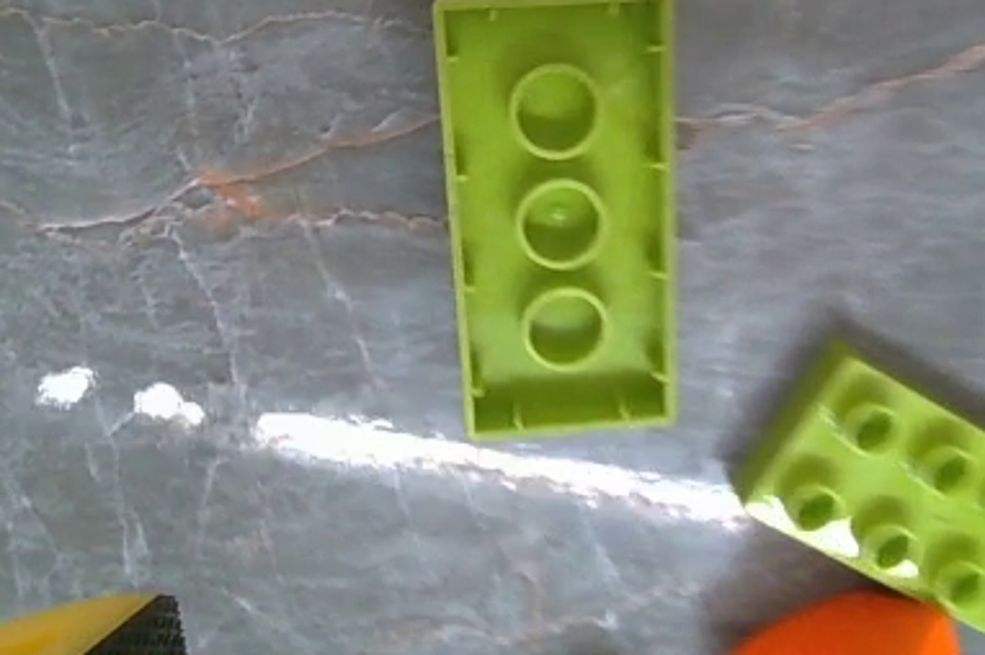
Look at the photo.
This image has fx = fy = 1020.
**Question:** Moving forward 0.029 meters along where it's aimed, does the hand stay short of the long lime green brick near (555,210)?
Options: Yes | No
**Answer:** Yes

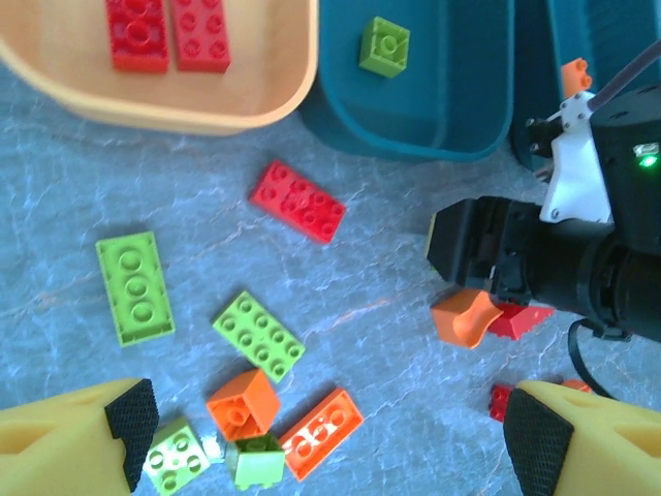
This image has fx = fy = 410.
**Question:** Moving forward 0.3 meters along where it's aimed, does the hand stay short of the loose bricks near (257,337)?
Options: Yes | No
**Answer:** No

